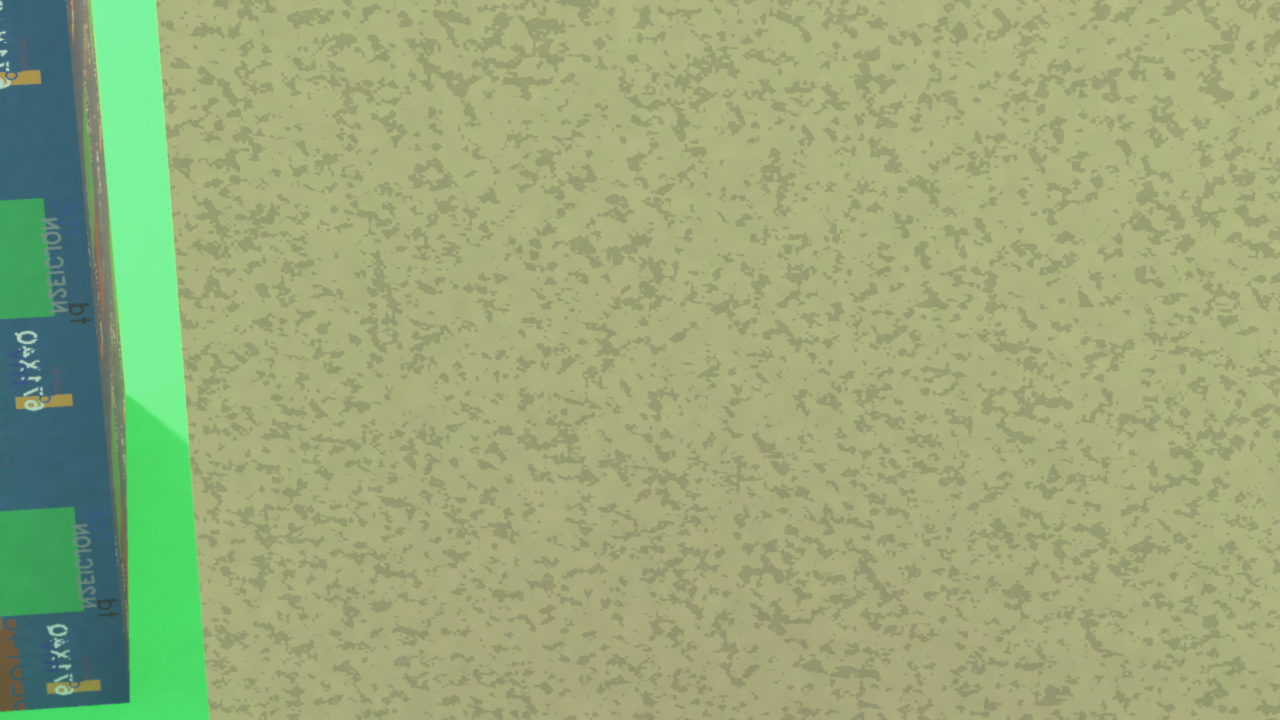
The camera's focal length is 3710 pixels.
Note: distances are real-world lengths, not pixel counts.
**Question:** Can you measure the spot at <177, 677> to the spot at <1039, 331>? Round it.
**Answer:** Approximately 7 inches.

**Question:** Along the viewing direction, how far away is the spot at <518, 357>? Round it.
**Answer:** Approximately 17 inches.

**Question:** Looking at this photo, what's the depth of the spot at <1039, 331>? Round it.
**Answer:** Approximately 16 inches.

